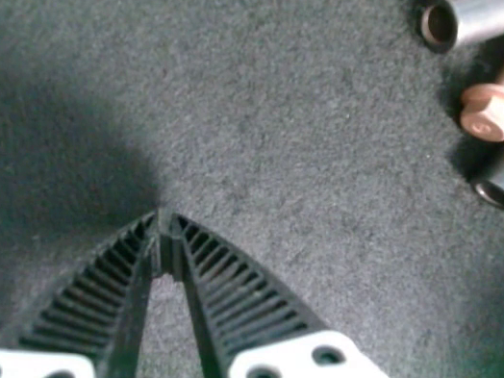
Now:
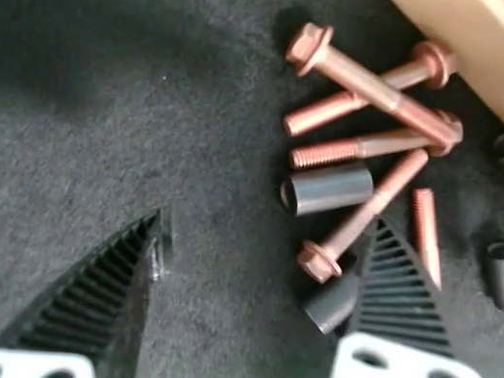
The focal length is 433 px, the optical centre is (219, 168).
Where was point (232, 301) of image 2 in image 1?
[384, 189]
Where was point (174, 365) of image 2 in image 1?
[325, 283]
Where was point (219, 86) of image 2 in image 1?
out of view
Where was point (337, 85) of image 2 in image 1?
out of view
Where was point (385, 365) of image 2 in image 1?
on the gripper
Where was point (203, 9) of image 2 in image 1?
out of view
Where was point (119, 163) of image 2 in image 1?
[209, 16]
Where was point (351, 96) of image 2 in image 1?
out of view
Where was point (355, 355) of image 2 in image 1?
on the gripper
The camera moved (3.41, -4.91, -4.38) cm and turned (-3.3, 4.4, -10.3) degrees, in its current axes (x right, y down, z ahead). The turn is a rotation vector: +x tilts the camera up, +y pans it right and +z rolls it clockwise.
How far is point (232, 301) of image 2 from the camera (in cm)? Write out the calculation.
In image 1: (384, 189)
Lens distortion: small
Without the rotation = (384, 189) rotated by (3.3, -4.4, 10.3) degrees = (343, 189)
Shift in y = 189 − 301 = -112 px
Pixels from centre = 189 − 168 = 21 px
Depth = (focal length × move down − pixels from centre × move ahead) ÷ shift = (433 × (-4.91) − 21 × (-4.38)) ÷ (-112) = (-2126.03 − (-91.98)) ÷ (-112) = -2034.05 ÷ (-112) = 18.2 cm
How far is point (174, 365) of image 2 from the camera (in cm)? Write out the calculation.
In image 1: (325, 283)
Lens distortion: small
Without the rotation = (325, 283) rotated by (3.3, -4.4, 10.3) degrees = (270, 269)
Shift in x = 270 − 174 = 96 px
Pixels from centre = 270 − 219 = 51 px
Depth = (focal length × move right − pixels from centre × move ahead) ÷ shift = (433 × 3.41 − 51 × (-4.38)) ÷ 96 = (1476.53 − (-223.38)) ÷ 96 = 1699.91 ÷ 96 = 17.7 cm
